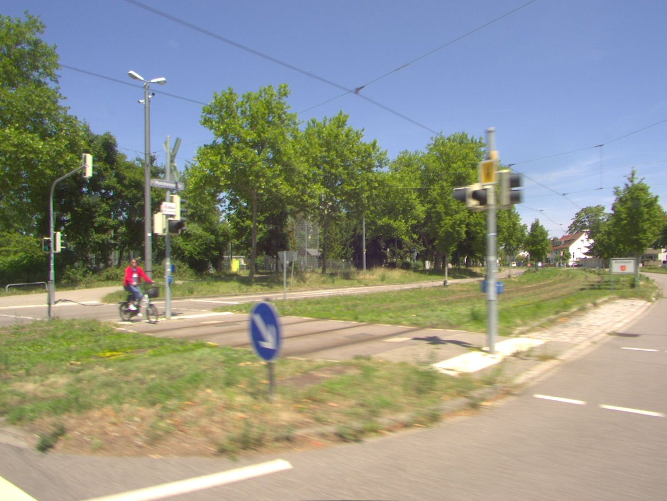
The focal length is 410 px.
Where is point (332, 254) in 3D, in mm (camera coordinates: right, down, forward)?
(-59, 510, 49837)

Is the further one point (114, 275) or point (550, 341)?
point (114, 275)

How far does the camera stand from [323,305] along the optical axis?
1515cm

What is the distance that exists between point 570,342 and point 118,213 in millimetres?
37315

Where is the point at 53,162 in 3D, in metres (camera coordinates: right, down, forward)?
(-15.18, -4.61, 22.87)

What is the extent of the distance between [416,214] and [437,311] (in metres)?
31.3

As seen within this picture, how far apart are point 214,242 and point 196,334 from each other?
2670 centimetres

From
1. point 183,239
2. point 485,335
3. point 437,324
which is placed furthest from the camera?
point 183,239

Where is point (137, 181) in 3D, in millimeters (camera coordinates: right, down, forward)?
(-14413, -4874, 30753)

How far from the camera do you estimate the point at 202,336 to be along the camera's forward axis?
29.8 feet

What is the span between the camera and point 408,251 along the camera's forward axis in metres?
70.5

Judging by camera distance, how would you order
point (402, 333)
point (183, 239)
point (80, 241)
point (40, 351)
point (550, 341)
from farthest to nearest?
point (183, 239) → point (80, 241) → point (402, 333) → point (550, 341) → point (40, 351)

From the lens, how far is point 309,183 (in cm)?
3184

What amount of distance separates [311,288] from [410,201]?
19.0 m

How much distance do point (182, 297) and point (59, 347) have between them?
1442 cm

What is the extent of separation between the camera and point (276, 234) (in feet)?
137

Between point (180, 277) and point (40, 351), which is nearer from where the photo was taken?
point (40, 351)

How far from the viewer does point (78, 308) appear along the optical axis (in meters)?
16.6

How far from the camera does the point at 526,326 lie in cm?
935

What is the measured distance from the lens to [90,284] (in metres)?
26.0

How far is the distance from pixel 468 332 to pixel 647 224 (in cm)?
1962

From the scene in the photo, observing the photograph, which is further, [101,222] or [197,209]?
[197,209]

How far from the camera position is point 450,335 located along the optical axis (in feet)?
29.2
